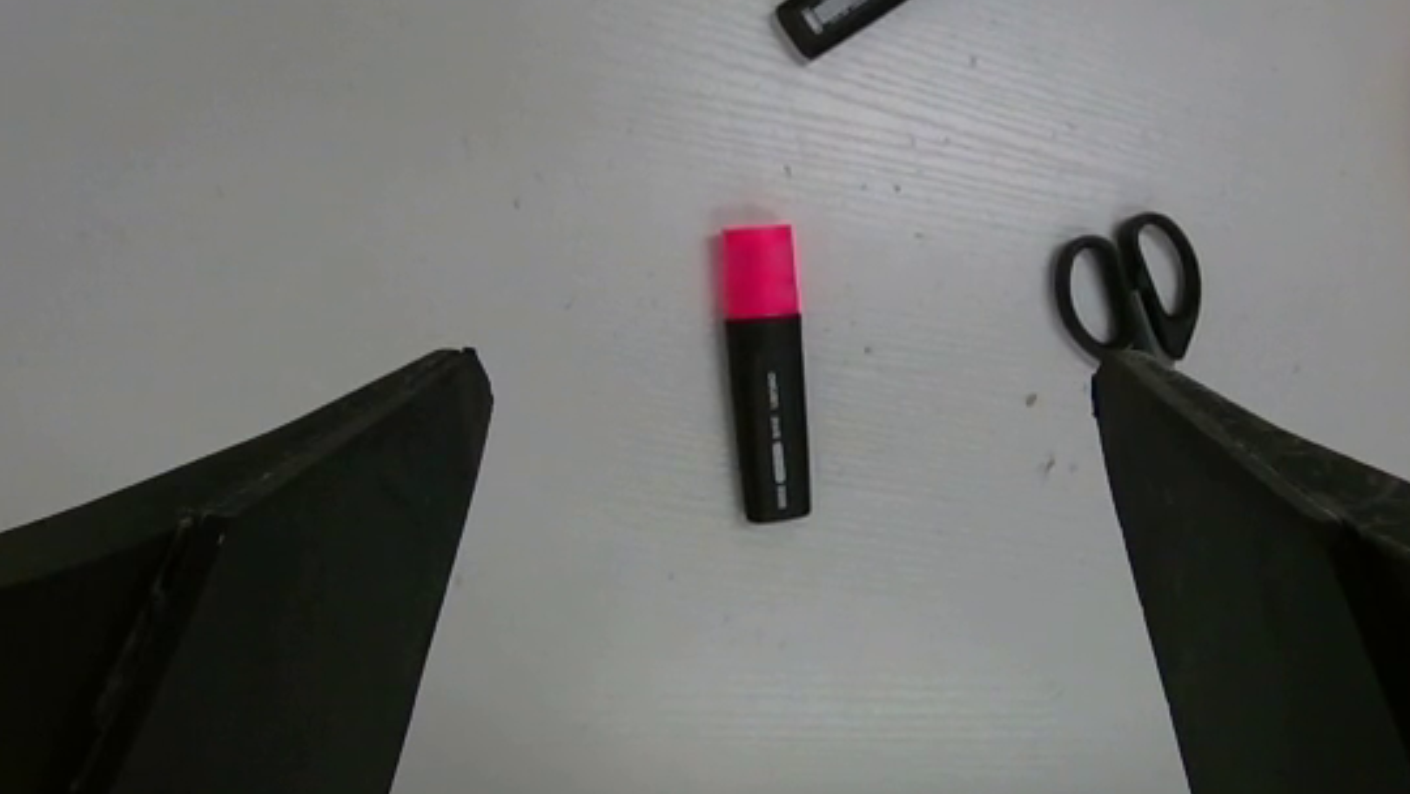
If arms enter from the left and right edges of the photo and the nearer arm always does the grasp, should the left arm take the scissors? no
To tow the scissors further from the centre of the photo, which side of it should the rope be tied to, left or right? right
